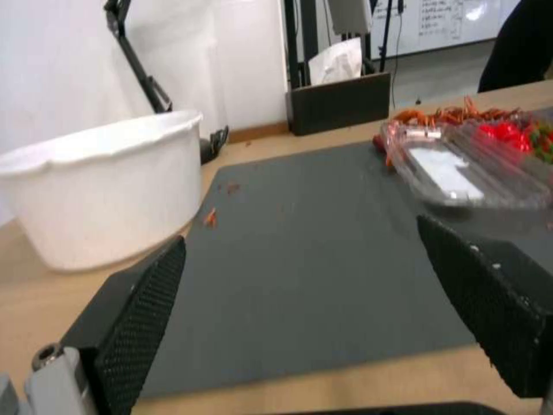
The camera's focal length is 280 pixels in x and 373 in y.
Distance of pixel (x=67, y=279) from the lens? 28.7 cm.
Please estimate how far pixel (x=68, y=50) lies from pixel (x=516, y=131). 88.8 cm.
Work out how far pixel (x=340, y=395) is from the camera's viewpoint. 14.4 cm.
